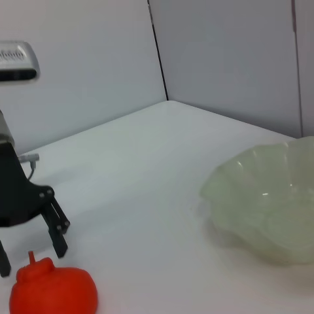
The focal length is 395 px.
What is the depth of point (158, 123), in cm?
86.9
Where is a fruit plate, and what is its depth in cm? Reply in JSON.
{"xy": [265, 197], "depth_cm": 50.6}
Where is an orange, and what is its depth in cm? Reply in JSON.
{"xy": [54, 292], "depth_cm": 37.1}
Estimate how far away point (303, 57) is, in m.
0.602
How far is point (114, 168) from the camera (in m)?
0.717
